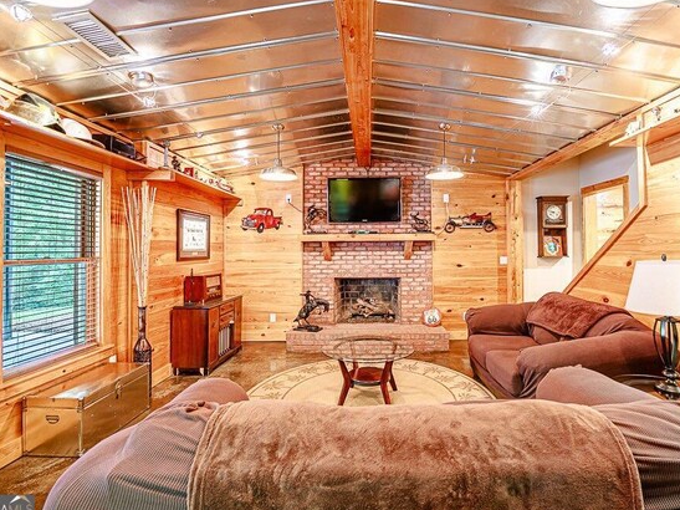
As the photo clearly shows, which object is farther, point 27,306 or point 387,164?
point 387,164

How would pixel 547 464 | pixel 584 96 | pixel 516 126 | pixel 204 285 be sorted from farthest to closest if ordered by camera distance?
pixel 204 285, pixel 516 126, pixel 584 96, pixel 547 464

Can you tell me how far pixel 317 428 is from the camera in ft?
2.72

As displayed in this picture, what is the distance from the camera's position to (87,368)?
2921 mm

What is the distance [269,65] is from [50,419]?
275cm

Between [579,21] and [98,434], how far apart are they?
3.85m

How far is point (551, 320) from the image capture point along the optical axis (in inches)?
123

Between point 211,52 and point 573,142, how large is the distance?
3429 millimetres

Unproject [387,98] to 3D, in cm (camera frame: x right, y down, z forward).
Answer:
(43, -141, 326)

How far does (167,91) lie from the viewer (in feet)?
8.93

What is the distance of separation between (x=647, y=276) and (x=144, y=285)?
12.4ft

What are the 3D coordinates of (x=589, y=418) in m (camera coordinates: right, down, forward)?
(0.59, 0.38, 0.83)

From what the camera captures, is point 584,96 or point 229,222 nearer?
point 584,96

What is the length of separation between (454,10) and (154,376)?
3.99m

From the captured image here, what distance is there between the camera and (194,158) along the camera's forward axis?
444 centimetres

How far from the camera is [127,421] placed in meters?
2.80

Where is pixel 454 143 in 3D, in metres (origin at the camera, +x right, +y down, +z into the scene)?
(1.37, -1.33, 4.28)

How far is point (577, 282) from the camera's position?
364cm

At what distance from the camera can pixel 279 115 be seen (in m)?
3.48

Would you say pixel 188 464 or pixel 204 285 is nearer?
pixel 188 464

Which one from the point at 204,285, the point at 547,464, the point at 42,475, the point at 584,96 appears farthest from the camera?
the point at 204,285

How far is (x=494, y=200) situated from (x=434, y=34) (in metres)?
3.61

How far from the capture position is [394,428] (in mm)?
823
